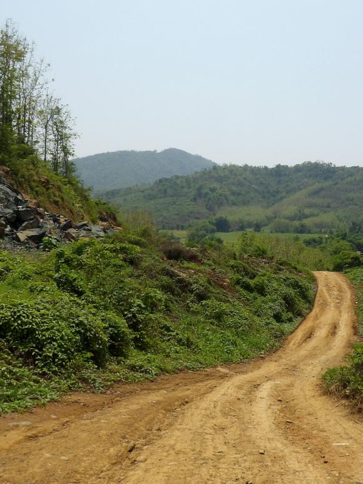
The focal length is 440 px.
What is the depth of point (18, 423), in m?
7.11
